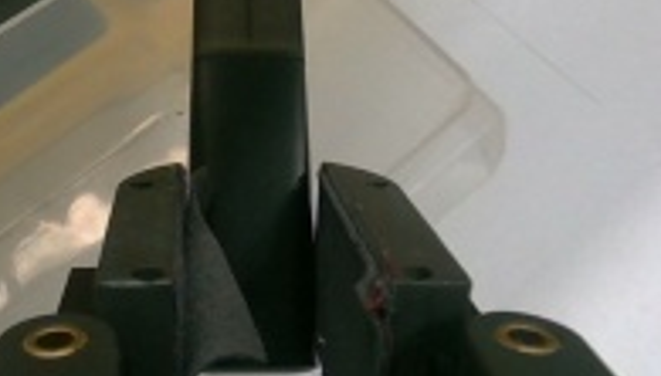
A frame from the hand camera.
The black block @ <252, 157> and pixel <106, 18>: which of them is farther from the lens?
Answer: Between the black block @ <252, 157> and pixel <106, 18>, the greater distance from the camera belongs to pixel <106, 18>.
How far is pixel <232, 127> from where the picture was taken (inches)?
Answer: Looking through the camera, pixel <232, 127> is about 4.8 in away.
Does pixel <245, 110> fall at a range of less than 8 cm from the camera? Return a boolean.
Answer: False
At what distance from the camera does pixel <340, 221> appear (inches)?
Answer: The z-distance from the camera to pixel <340, 221> is 4.0 in.
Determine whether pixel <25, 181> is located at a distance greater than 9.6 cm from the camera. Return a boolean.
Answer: True
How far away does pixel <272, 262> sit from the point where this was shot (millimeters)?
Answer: Measured from the camera, pixel <272, 262> is 118 mm away.
